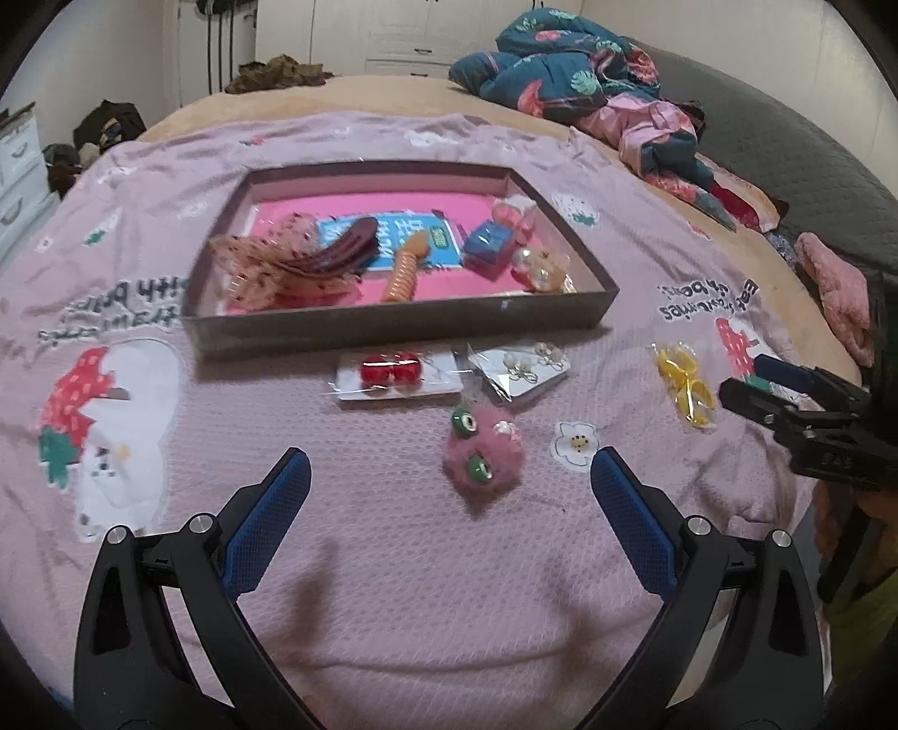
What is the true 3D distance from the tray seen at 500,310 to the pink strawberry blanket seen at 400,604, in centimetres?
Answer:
roughly 18 cm
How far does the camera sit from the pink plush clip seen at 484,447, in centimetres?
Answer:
Depth: 15 cm.
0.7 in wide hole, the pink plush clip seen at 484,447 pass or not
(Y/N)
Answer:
N
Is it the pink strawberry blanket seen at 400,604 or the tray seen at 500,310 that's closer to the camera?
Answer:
Pretty sure it's the pink strawberry blanket.
